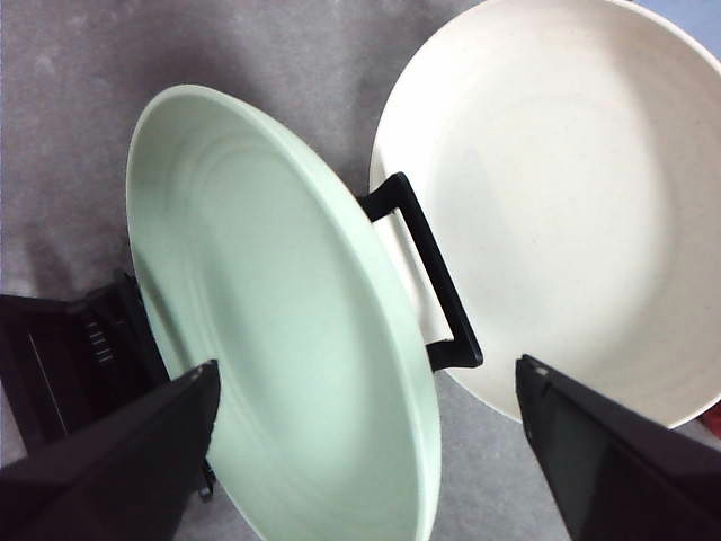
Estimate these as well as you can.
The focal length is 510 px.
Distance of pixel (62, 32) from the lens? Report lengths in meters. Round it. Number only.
0.31

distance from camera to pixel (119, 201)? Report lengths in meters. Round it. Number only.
0.30

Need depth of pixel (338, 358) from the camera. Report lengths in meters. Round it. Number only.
0.19

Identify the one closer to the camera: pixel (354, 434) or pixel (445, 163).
pixel (354, 434)

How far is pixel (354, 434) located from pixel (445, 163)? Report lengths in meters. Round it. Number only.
0.16

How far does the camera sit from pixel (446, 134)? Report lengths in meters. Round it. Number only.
0.27

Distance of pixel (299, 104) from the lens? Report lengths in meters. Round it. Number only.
0.34

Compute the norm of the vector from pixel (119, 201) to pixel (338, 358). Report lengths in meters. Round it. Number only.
0.19

